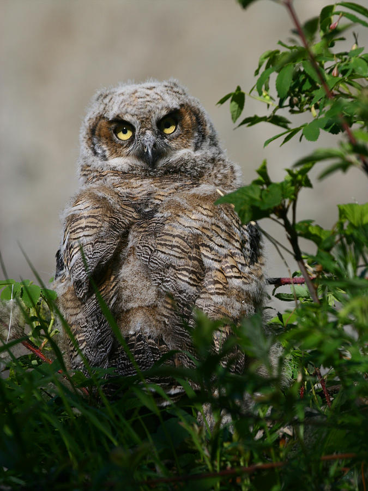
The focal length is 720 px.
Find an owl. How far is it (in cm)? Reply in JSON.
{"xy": [152, 233], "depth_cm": 82.5}
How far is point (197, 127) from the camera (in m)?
1.066
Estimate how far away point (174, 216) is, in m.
0.839
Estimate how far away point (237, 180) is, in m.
1.005
